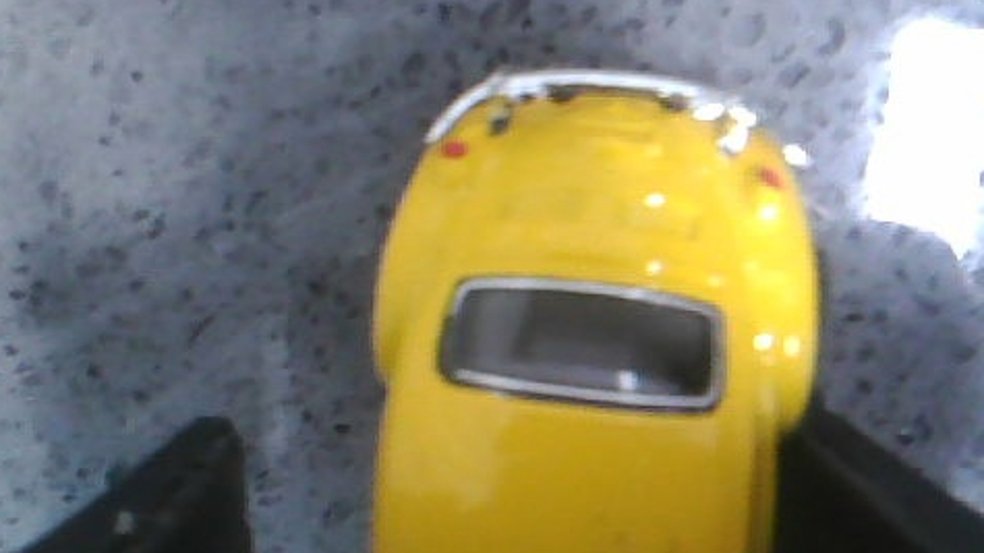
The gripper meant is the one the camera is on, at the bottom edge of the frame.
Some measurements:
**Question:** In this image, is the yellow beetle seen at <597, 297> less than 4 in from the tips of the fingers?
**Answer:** yes

